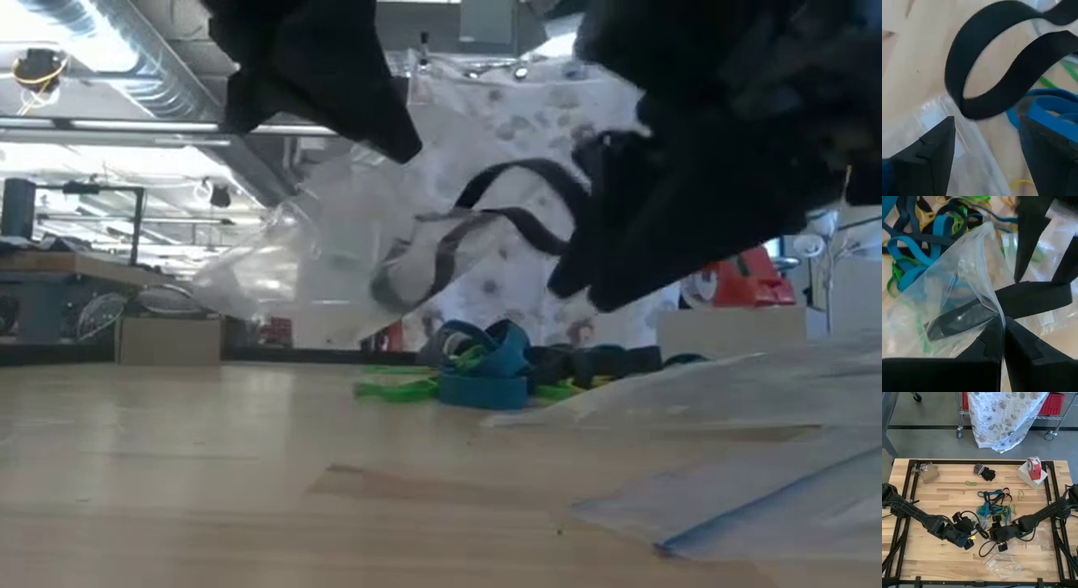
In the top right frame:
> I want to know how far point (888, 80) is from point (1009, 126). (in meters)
~0.121 m.
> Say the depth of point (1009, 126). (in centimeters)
~17.1 cm.
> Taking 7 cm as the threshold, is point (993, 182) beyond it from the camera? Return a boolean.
True
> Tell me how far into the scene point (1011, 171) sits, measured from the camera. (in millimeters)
~157 mm.
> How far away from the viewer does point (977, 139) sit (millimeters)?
~160 mm.
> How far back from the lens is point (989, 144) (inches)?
~6.3 in.
